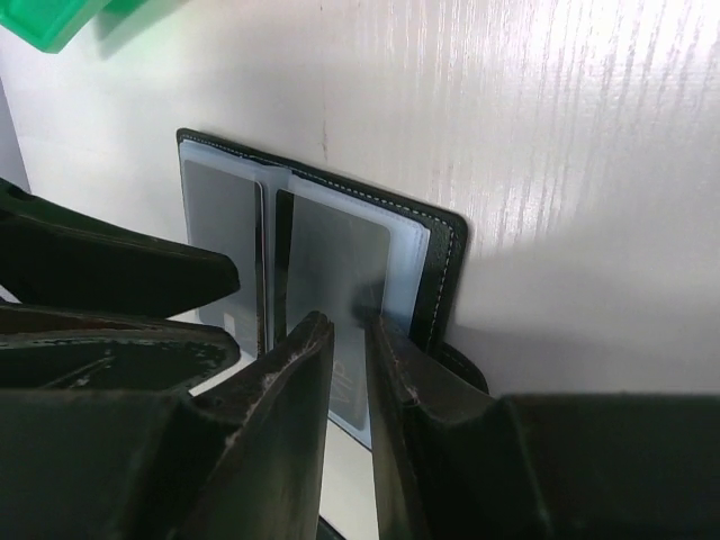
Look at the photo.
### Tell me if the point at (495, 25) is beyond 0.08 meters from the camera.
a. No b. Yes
b.

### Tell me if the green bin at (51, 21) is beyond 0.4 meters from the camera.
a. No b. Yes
a.

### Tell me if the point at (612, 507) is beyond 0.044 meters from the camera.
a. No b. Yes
a.

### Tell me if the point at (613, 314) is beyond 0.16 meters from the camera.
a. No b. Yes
a.

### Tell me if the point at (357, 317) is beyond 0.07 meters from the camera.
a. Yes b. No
a.

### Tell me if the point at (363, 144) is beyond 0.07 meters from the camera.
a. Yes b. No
a.

